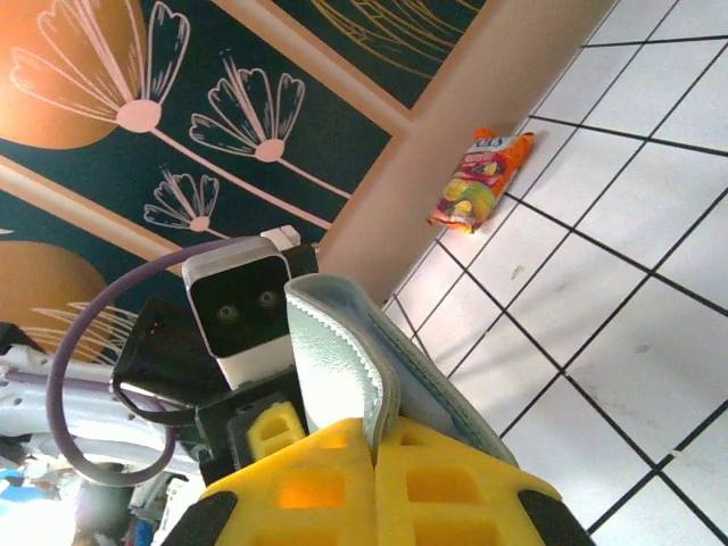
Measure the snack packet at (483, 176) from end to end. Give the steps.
Real size ≈ 12.4 cm
Edge pixels: (454, 229), (504, 138)
Size in pixels = √((504 - 454)² + (229 - 138)²) = 104 px
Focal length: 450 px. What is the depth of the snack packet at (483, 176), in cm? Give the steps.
Distance from the camera = focal length × real size / size in pixels = 450 × 12.4 / 104 = 53.7 cm
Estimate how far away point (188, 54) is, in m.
0.558
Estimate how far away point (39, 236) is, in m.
0.614
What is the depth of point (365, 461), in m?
0.071
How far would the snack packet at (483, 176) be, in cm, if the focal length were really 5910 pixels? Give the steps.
Distance from the camera = focal length × real size / size in pixels = 5910 × 12.4 / 104 = 704.7 cm
